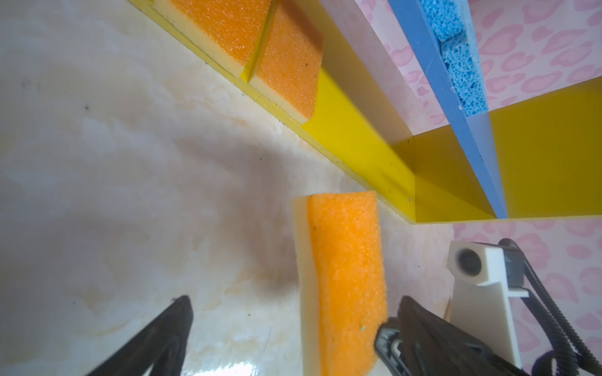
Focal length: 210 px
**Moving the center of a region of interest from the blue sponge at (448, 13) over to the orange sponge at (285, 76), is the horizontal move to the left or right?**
left

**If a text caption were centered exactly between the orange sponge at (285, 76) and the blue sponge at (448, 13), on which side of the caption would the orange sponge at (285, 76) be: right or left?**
left

